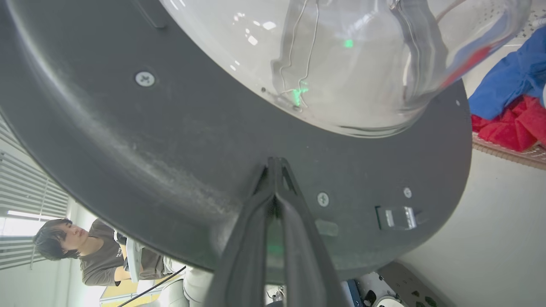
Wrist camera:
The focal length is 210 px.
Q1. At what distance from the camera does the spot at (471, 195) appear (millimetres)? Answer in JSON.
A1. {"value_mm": 459}

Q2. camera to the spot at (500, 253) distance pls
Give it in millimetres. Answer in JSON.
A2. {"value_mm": 405}

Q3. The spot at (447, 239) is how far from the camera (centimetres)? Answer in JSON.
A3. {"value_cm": 49.5}

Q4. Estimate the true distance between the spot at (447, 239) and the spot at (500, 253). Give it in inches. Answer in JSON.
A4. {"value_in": 3.9}

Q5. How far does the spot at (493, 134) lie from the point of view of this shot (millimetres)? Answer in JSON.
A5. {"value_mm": 336}

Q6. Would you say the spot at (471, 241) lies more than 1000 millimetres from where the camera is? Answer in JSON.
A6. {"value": false}

